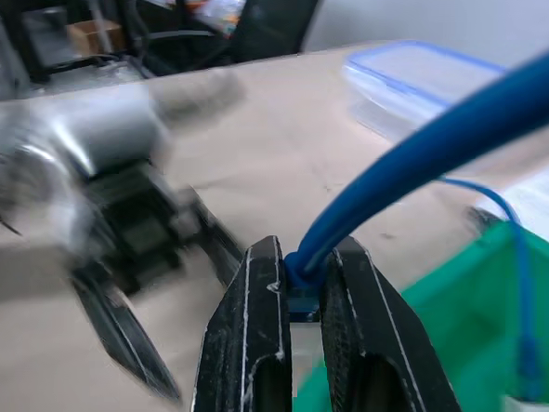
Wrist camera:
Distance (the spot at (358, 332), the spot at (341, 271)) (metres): 0.015
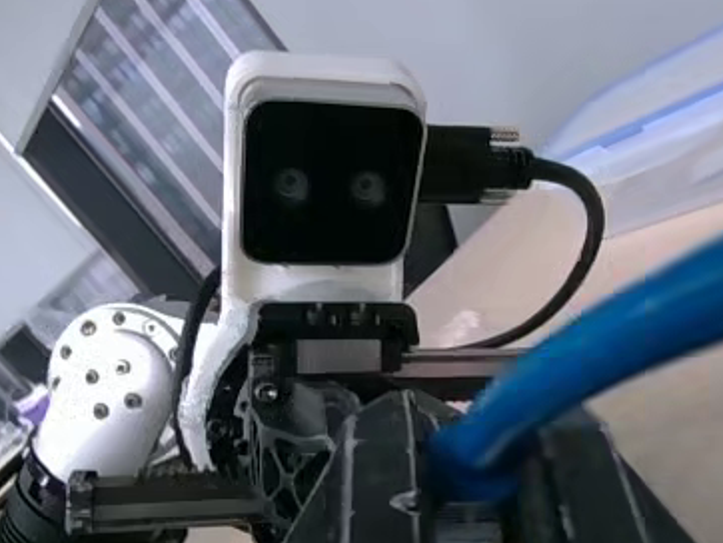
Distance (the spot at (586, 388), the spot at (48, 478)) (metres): 0.243
